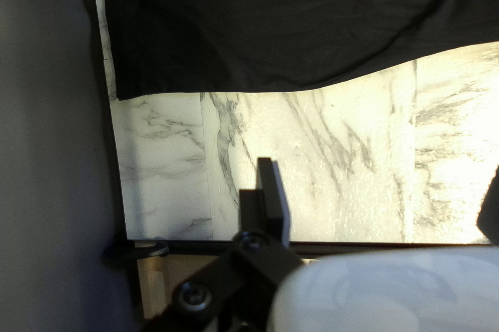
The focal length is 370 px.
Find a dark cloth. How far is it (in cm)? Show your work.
Pixel: (209, 36)
Edges: (111, 40), (497, 40)
Span in the image = 497 - 111 = 386 px
Physical span ≈ 53.9 cm
Distance from the camera = focal length × physical span / span in the image = 370 × 53.9 / 386 = 51.7 cm
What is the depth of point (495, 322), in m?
0.06
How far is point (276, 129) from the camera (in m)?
0.55
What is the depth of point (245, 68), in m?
0.54
